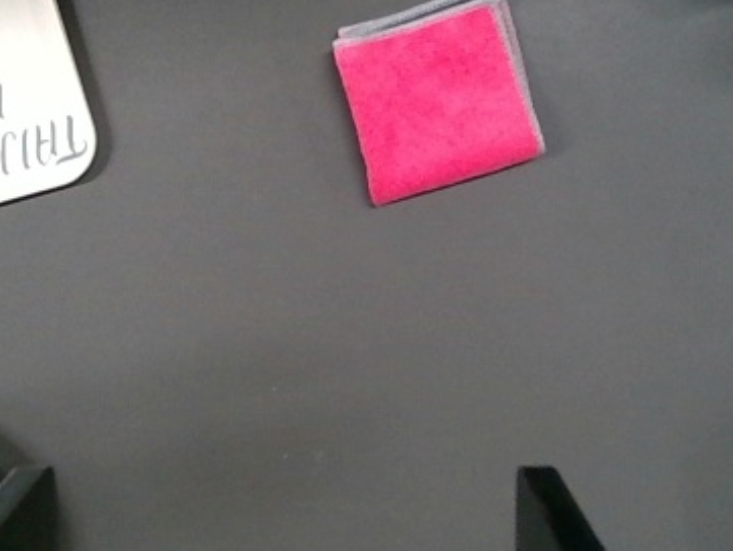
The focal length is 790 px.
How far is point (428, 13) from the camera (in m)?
0.528
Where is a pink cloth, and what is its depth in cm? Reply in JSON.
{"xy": [432, 73], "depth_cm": 52.3}
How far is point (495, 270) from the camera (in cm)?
55.4
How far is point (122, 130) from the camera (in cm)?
56.5
